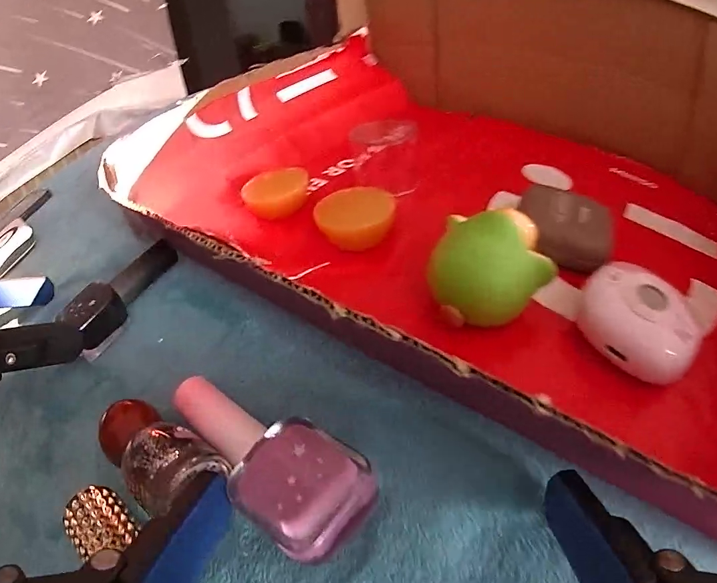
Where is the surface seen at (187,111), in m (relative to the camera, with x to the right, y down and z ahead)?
(-0.112, -0.122, 0.236)

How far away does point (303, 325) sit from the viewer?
0.541ft

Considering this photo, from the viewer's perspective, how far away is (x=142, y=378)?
0.16 meters

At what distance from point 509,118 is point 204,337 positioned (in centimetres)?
28.1

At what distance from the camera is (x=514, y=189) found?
0.22 meters

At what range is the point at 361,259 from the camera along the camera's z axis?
0.18 meters

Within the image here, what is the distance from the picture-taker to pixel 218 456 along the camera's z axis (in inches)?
4.34

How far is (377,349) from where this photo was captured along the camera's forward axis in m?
0.13

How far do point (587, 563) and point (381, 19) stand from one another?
394 mm

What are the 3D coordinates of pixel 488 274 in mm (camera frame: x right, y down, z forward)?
(44, -7, 133)

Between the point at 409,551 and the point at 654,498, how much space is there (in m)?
0.07

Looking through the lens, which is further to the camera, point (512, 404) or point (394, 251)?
point (394, 251)

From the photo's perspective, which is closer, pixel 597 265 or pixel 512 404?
pixel 512 404

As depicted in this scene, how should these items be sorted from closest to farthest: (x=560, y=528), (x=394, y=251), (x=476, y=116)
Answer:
1. (x=560, y=528)
2. (x=394, y=251)
3. (x=476, y=116)

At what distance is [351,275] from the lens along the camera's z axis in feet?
0.58

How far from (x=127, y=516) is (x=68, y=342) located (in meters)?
0.09

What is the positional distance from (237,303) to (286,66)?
20.7 centimetres

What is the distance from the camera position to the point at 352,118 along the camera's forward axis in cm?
30.5

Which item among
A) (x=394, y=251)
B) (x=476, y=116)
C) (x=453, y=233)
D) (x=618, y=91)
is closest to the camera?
(x=453, y=233)

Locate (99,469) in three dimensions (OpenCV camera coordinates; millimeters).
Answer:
(-103, 63, 125)

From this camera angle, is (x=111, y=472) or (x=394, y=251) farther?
(x=394, y=251)

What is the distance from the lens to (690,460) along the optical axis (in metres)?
0.10

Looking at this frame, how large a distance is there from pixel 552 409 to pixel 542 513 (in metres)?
0.04
